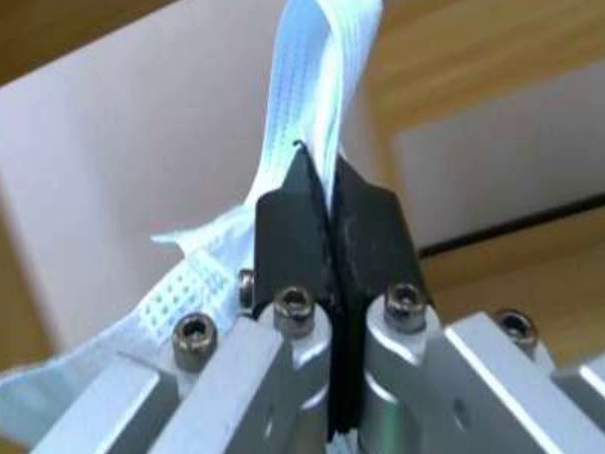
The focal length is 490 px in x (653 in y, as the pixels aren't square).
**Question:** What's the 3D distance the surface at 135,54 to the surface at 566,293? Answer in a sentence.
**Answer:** A string stretched from the surface at 135,54 to the surface at 566,293 would measure 807 millimetres.

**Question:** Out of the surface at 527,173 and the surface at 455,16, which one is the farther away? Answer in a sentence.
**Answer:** Between the surface at 527,173 and the surface at 455,16, the one lying at greater depth is the surface at 527,173.

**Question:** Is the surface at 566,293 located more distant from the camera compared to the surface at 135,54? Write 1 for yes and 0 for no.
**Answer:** 0

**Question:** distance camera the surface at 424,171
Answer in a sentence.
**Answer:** The camera sees the surface at 424,171 at a depth of 943 millimetres.

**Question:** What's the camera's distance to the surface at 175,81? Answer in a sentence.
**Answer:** The image puts the surface at 175,81 at a depth of 952 millimetres.

